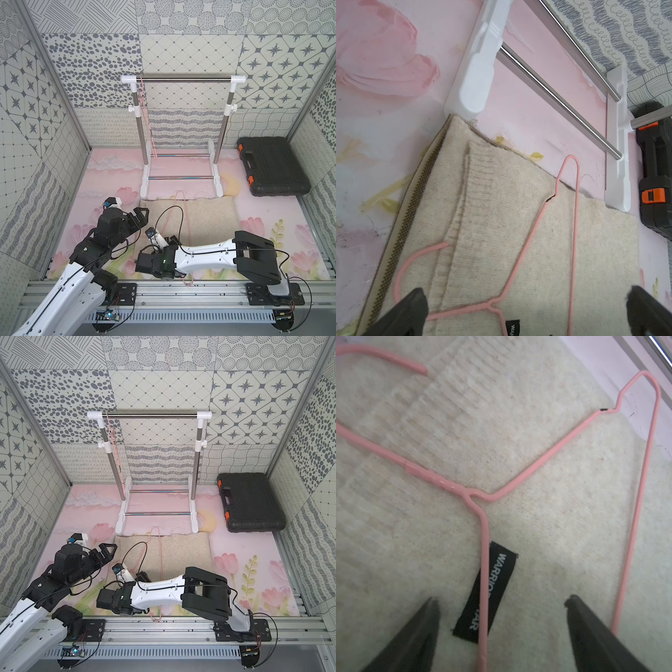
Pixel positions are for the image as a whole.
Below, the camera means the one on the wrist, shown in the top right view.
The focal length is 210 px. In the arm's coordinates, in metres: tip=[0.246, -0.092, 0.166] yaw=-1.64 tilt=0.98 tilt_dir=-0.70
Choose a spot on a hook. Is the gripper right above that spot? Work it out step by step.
Hook: pixel (403, 268)
Where the gripper would land: (433, 270)
Gap right in the image ≈ -0.024 m
Gap up in the image ≈ 0.003 m
Image right, in the arm's axes = (cos(yaw), sin(yaw)) = (cos(-1.64), sin(-1.64)) = (-0.069, -0.998)
Image up, in the arm's axes = (-sin(yaw), cos(yaw)) = (0.998, -0.069)
Move = gap right × image right + gap up × image up = -0.024 × (-0.069, -0.998) + 0.003 × (0.998, -0.069) = (0.005, 0.024) m
New position = tip + move = (0.246, -0.092) + (0.005, 0.024) = (0.251, -0.068) m
Distance to move = √(0.005² + 0.024²) = 0.025 m
Lined up (within 0.02 m)? 0.025 ≥ 0.02, so no
